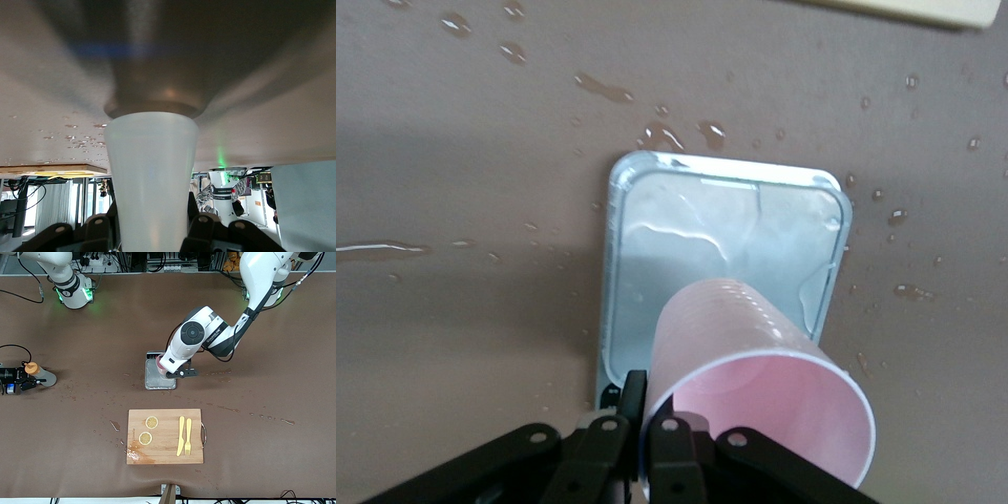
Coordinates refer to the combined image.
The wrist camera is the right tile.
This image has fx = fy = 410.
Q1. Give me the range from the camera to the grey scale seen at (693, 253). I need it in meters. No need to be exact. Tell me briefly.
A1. 0.24m.

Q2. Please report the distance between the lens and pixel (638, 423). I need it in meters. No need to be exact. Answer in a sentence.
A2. That's 0.13m.

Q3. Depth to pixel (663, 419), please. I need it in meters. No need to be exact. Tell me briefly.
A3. Depth: 0.12m.

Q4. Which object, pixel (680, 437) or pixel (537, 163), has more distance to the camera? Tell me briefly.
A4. Looks like pixel (537, 163).

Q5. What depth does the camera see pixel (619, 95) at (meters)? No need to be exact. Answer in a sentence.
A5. The depth is 0.24m.

